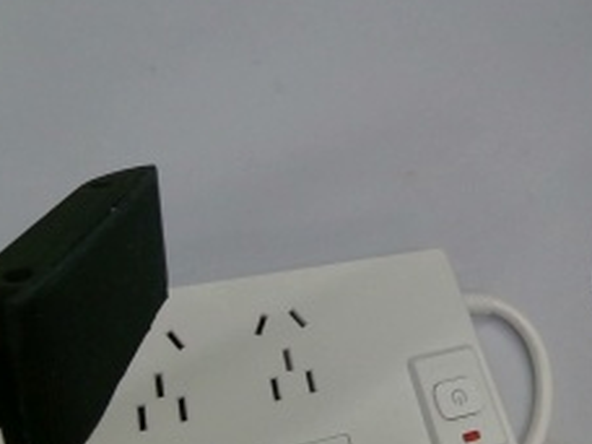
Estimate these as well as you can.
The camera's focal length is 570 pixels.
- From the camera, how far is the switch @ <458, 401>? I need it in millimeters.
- Maybe 206 millimeters.
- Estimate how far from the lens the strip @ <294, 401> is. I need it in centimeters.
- Depth: 19.8 centimeters.
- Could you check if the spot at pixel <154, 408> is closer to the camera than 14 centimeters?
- No.
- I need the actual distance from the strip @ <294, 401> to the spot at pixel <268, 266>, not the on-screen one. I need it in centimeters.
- Straight line: 6.5 centimeters.
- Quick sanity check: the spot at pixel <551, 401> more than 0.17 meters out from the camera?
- Yes.
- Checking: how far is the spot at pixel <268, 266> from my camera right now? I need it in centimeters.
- 24.6 centimeters from the camera.
